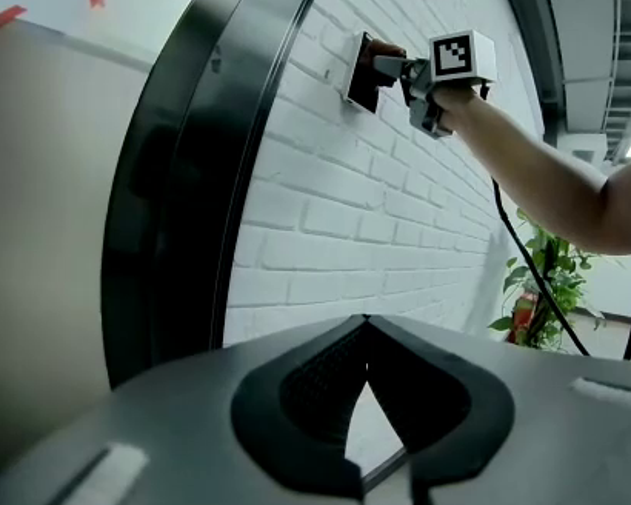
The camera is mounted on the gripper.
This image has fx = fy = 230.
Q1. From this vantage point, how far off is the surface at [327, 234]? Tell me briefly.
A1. Roughly 16.7 inches from the viewpoint.

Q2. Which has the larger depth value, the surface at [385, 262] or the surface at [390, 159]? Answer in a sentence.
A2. The surface at [385, 262] is more distant.

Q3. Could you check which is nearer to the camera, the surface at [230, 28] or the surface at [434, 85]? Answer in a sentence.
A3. That's the surface at [230, 28].

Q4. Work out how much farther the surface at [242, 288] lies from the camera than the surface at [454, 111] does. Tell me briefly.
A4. Around 4.2 inches deeper.

